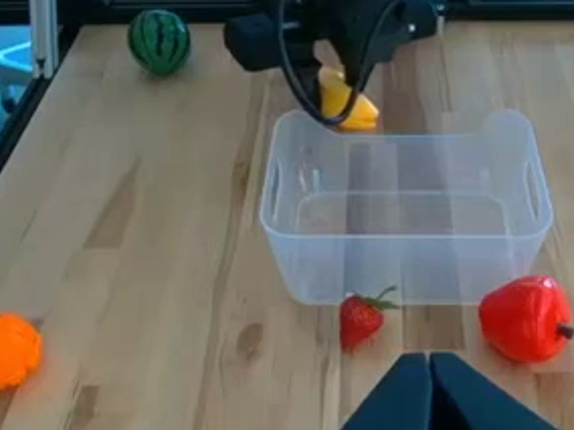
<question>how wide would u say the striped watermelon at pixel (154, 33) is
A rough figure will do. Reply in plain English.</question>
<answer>Roughly 2 inches.</answer>
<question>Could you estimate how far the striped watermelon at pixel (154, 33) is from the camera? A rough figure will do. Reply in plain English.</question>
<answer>Depth: 26 inches.</answer>
